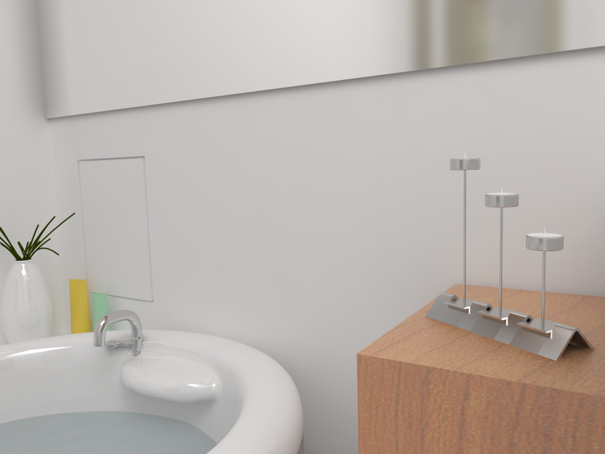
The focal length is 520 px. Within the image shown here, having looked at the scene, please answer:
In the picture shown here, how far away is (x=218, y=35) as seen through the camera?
1011 mm

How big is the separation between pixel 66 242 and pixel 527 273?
1105 mm

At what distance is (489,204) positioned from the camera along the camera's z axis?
22.1 inches

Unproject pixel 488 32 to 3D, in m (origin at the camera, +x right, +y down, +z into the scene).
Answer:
(0.27, -0.28, 0.76)

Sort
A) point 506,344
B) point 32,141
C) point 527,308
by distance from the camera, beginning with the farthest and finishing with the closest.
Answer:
point 32,141 > point 527,308 > point 506,344

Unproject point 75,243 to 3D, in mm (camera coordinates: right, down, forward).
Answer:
(-577, 43, 1332)

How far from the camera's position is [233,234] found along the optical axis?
41.5 inches

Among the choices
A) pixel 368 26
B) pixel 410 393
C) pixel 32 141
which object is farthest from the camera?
pixel 32 141

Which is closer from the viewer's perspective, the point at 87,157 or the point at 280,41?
the point at 280,41

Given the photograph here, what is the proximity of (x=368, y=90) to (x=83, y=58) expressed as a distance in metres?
0.74

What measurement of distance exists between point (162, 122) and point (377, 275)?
58cm

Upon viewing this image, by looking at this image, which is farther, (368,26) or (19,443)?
(19,443)

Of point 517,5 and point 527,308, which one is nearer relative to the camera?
point 527,308

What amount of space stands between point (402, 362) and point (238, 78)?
682 mm

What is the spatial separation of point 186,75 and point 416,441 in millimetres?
836

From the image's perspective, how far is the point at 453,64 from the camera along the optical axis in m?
0.79

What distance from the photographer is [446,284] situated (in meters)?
0.84

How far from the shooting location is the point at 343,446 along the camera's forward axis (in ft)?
3.18

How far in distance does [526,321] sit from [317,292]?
1.54 ft

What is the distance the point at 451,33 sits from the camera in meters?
0.78

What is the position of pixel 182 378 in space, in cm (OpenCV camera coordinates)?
(-21, 27, 92)

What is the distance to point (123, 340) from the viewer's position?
106 centimetres

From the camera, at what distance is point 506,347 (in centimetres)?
53
